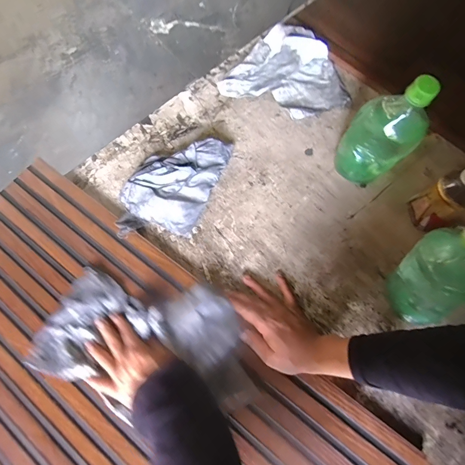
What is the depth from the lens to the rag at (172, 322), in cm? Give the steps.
Edge pixels: (27, 353), (254, 394)
Actual span parallel to the image plane ≈ 32.9 cm
Span in the image = sqrt((254 - 27)^2 + (394 - 353)^2) = 231 px
Focal length ≈ 300 px
Distance from the camera = focal length * actual span / span in the image = 300 * 32.9 / 231 = 42.7 cm
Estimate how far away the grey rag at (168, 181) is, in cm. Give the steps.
Edge pixels: (118, 233), (232, 144)
Actual span parallel to the image plane ≈ 25.2 cm
Span in the image = sqrt((232 - 118)^2 + (233 - 144)^2) = 145 px
Distance from the camera = focal length * actual span / span in the image = 300 * 25.2 / 145 = 52.1 cm
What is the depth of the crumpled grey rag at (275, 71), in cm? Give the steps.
Edge pixels: (216, 86), (344, 86)
Actual span parallel to the image plane ≈ 25.5 cm
Span in the image = 344 - 216 = 128 px
Distance from the camera = focal length * actual span / span in the image = 300 * 25.5 / 128 = 59.8 cm
